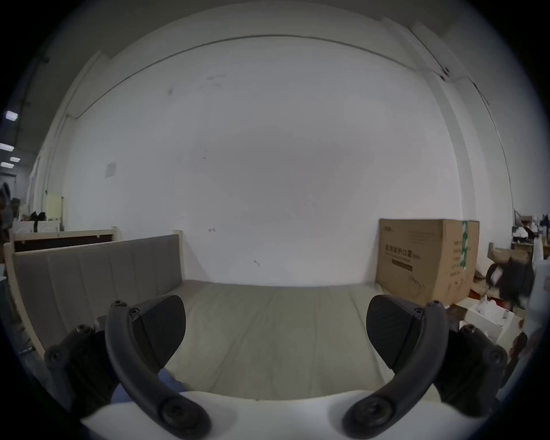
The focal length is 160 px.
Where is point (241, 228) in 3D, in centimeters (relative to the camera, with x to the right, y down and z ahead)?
(-24.0, 5.6, 112.6)

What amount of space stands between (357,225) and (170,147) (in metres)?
1.67

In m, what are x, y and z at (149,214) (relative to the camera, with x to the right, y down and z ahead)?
(-1.080, -0.057, 1.130)

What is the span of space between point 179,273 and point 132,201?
850 millimetres

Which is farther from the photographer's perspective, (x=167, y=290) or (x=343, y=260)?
(x=343, y=260)

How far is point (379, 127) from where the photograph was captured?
1094 mm

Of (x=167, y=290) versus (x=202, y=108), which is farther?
(x=202, y=108)

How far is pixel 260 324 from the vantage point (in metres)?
0.65

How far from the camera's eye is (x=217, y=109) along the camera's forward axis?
1132 millimetres

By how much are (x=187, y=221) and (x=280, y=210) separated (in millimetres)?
709

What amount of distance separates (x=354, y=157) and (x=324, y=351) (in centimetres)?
125.4

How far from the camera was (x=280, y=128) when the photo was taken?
3.683ft

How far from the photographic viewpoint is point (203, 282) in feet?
3.58

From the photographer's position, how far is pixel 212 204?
1.13m

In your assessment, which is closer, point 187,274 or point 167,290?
point 167,290

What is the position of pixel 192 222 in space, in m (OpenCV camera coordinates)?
(-0.625, 0.010, 1.129)

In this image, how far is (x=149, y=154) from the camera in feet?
3.73

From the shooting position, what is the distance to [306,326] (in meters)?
0.64

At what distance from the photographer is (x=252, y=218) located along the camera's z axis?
3.694 ft

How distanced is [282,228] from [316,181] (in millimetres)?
415

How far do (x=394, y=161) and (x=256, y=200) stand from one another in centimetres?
121.3
